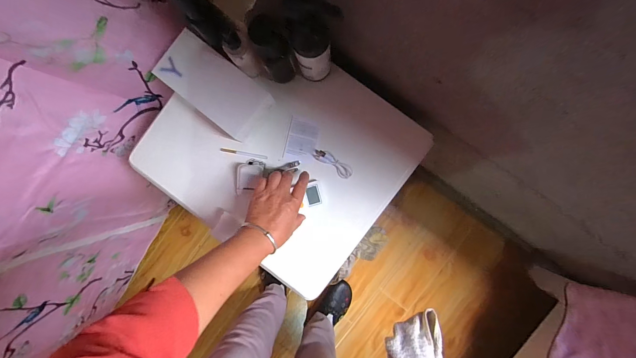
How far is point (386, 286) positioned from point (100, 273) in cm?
88.8

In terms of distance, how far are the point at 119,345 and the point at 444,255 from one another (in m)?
0.959

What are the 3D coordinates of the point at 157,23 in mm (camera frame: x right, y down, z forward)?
(-256, -248, 460)

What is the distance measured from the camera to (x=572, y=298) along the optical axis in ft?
2.174

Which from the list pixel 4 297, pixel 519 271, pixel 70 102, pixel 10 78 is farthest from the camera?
pixel 519 271

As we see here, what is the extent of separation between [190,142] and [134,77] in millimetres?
140

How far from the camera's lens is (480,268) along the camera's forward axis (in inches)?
40.61

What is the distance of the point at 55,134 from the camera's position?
1.433 ft

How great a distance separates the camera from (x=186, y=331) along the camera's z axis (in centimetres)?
29.8

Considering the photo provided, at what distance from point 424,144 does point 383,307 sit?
0.730 meters

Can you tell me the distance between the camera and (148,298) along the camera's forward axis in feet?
0.958

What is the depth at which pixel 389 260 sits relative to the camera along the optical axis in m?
1.015

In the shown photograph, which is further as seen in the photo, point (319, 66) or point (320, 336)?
point (320, 336)

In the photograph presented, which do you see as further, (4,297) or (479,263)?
(479,263)

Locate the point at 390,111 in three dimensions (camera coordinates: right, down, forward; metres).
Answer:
(0.126, -0.117, 0.504)

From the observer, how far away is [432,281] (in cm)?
99.4

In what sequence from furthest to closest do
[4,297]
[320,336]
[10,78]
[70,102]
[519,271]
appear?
[519,271] → [320,336] → [4,297] → [70,102] → [10,78]

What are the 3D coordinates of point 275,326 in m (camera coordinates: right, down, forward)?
(-0.117, 0.408, 0.801)

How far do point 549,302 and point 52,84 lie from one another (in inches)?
49.19

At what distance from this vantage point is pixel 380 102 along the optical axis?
508mm

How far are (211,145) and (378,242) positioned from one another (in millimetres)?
685

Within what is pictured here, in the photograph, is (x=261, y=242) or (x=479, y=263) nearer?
(x=261, y=242)

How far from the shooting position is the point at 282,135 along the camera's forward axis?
52.7 cm
